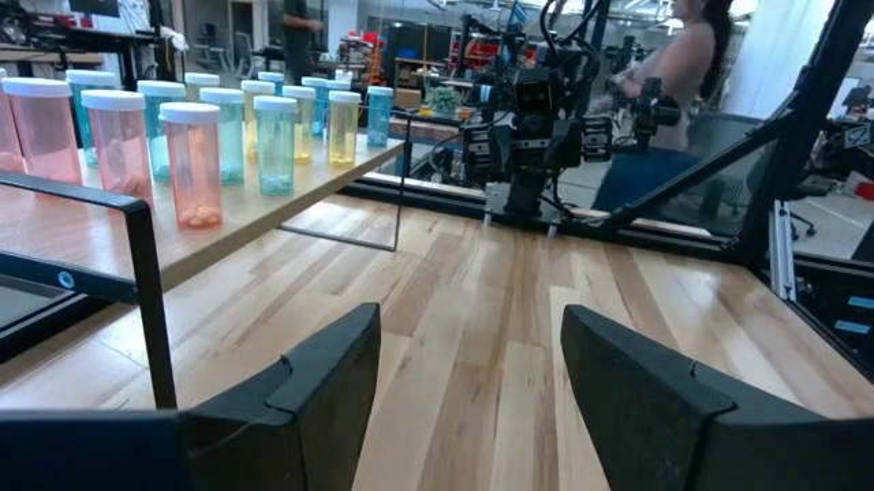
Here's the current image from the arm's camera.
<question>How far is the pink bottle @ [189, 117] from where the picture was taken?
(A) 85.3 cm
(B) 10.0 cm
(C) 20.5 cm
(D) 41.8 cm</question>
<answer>(C)</answer>
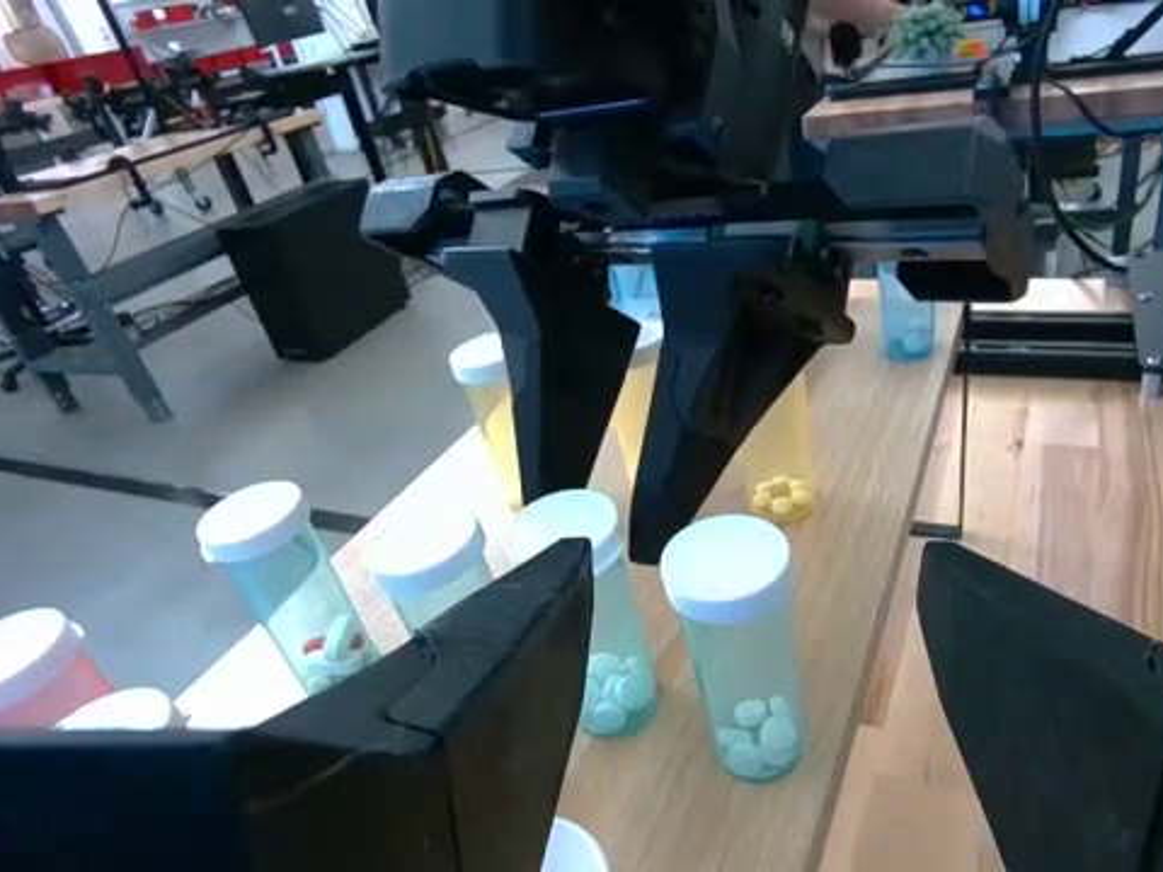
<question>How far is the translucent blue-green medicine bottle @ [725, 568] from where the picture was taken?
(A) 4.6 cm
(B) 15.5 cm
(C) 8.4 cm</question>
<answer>(B)</answer>
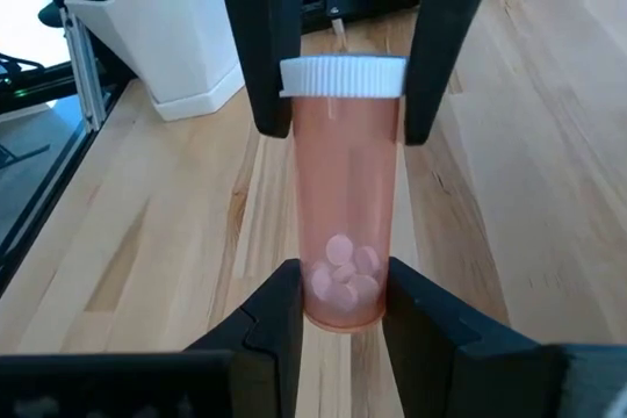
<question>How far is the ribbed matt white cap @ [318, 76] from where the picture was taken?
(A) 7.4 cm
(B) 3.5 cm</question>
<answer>(A)</answer>
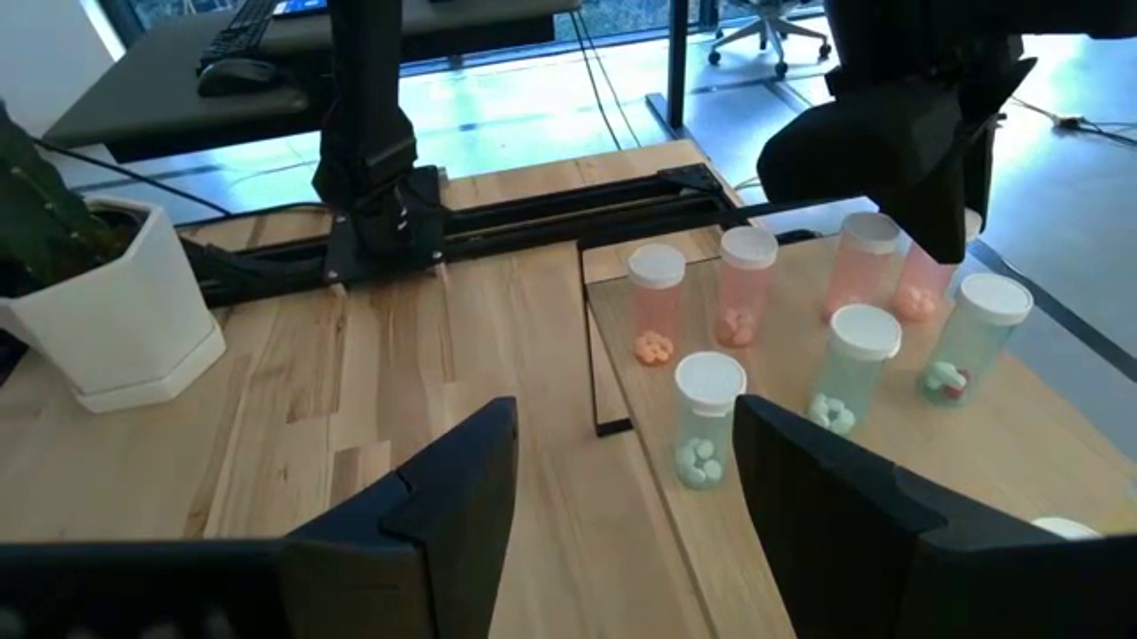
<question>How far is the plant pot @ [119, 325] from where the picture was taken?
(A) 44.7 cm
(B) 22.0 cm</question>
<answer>(A)</answer>
